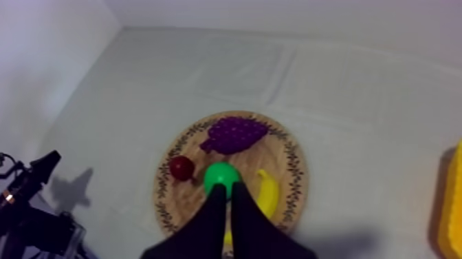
Input: To end up at the yellow basket at pixel (449,230), should the round wooden board at pixel (275,155) be nudged left or right?
Output: right
Input: What depth direction, closer to the camera or farther from it, takes the banana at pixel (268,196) to the yellow basket at pixel (449,230)?
Output: closer
Input: Judging by the image, which way, down or up, should the yellow basket at pixel (449,230) go to reach the round wooden board at pixel (275,155)?
Output: up
Input: which direction does the banana need to be dragged to reach the small red fruit at pixel (181,165), right or left?
Output: left
Input: On the screen, to get to the round wooden board at pixel (275,155), which vertical direction does the banana need to take?
Output: up
Input: is the small red fruit at pixel (181,165) more than 10 centimeters across
Return a boolean.
Output: False
